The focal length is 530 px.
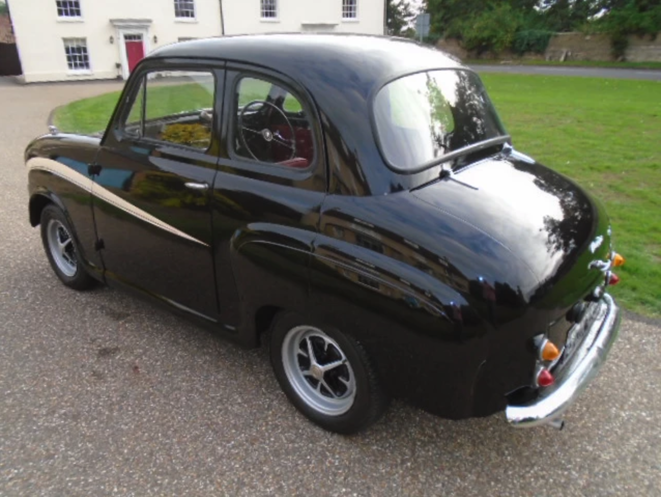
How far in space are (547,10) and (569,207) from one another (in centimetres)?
4830

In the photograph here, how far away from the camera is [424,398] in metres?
2.31

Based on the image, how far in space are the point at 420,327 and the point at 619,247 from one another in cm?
369

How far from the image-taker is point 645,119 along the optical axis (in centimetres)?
1145

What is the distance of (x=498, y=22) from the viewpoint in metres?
39.2

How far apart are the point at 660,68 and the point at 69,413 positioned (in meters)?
32.1

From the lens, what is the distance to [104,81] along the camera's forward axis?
26703 mm

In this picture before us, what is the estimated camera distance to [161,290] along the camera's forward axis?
10.9 ft

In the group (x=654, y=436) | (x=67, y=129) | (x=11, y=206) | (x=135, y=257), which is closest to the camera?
(x=654, y=436)

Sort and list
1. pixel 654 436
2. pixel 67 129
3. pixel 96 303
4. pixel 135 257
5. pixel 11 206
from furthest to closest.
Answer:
1. pixel 67 129
2. pixel 11 206
3. pixel 96 303
4. pixel 135 257
5. pixel 654 436

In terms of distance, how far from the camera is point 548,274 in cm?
222

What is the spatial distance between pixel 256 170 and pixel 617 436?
229cm

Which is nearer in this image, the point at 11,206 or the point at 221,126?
the point at 221,126

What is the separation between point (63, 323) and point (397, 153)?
278 cm

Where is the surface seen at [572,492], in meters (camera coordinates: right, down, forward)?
(1.08, 1.09, 2.35)

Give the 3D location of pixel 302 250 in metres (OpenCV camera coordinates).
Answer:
(-0.13, 0.01, 2.45)

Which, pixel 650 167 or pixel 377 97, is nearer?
pixel 377 97

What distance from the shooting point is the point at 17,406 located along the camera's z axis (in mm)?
2938

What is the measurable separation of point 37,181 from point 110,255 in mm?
1043

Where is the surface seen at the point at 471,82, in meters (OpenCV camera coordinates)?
(0.85, -1.00, 3.18)

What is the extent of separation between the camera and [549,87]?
19.2 metres

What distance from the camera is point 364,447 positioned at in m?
2.63
